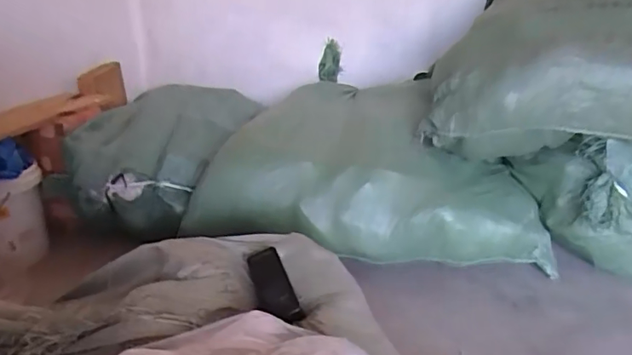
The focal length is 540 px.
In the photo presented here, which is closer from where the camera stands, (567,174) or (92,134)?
(567,174)

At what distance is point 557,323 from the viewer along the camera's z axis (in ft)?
3.80

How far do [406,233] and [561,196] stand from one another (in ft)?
1.29

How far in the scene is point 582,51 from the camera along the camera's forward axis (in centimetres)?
119.9

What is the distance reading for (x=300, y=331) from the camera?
687 millimetres

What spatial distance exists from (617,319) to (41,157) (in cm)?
157.7

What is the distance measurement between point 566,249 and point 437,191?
0.43 meters

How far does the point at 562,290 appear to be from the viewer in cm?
126.4

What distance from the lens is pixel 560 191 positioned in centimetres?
132.7

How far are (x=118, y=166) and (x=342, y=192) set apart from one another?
2.200 feet

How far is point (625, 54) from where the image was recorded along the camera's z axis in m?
1.16

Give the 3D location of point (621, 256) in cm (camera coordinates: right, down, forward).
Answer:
(74.7, 19.3, 129.4)

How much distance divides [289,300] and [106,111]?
4.179 ft

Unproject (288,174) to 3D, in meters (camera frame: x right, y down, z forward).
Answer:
(-0.068, -0.009, 1.345)

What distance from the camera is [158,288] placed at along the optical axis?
2.610 ft

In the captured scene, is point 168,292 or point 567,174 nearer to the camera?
point 168,292

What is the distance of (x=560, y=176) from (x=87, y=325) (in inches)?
43.84

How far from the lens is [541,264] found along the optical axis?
1335mm

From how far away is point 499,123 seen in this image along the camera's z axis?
4.248 feet

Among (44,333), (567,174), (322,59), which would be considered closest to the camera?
(44,333)

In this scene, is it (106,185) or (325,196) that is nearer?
(325,196)

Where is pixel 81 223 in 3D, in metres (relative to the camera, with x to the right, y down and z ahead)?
(-0.681, 0.133, 1.587)

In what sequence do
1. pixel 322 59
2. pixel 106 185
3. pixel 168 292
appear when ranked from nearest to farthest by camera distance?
1. pixel 168 292
2. pixel 106 185
3. pixel 322 59
